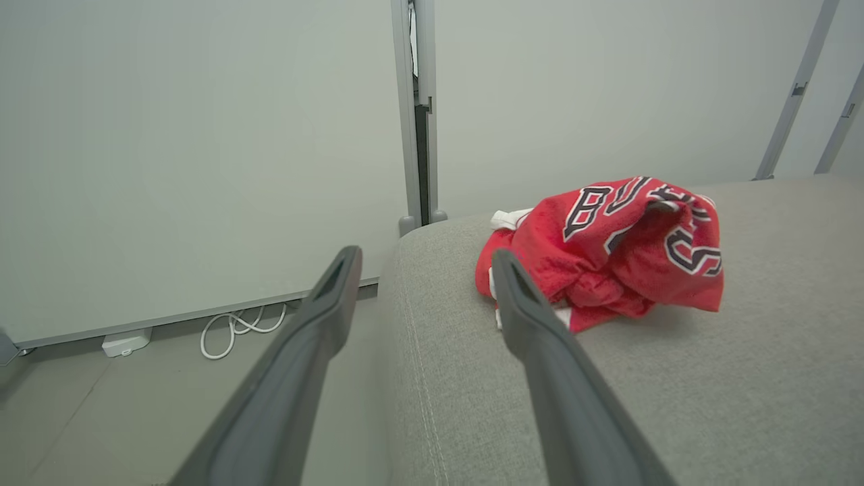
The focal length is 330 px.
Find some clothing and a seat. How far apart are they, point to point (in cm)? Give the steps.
Clothing: at (607, 250), depth ~ 24.5 cm
Seat: at (709, 391), depth ~ 22.6 cm
Offset in the image plane ~ 12.1 cm
Depth offset = 24.5 - 22.6 = 1.9 cm
Distance = sqrt(offset in the image plane**2 + depth offset**2) = sqrt(12.1**2 + 1.9**2) = 12.2 cm
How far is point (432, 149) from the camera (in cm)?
72.1
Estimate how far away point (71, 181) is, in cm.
57.3
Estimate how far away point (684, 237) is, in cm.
21.5
